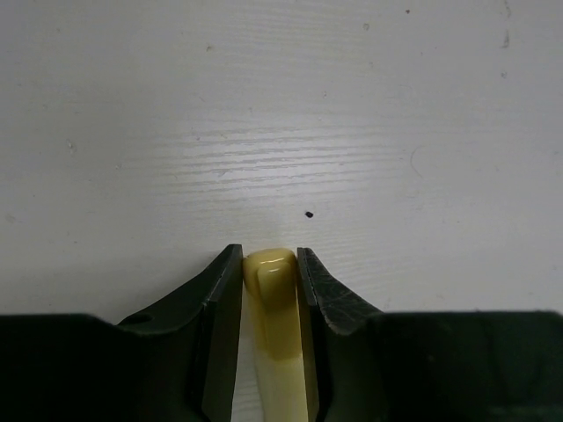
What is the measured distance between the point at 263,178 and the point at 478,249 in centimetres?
13.1

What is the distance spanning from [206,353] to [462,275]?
168 millimetres

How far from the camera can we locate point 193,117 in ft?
0.531

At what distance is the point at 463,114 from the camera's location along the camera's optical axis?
0.650 feet

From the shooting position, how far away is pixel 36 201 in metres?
0.145

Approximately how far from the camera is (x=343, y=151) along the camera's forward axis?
7.06 inches

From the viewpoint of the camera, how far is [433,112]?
0.193 metres

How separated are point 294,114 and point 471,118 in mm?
108

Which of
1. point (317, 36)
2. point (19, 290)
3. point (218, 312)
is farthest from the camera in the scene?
point (317, 36)

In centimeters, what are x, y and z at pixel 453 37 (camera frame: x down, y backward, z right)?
(-10.4, -19.9, 9.9)

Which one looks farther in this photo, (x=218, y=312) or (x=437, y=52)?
(x=437, y=52)

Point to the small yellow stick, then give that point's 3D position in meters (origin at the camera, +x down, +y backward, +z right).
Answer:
(274, 308), at (0.038, -0.142, -0.004)

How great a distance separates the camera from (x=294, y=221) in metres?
0.172

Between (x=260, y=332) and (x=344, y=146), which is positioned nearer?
(x=260, y=332)

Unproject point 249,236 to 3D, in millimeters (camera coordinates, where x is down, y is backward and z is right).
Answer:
(10, -166, -17)

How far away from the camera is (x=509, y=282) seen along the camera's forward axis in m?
0.202

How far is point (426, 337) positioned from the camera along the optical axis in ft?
0.107

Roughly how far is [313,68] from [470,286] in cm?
14.9
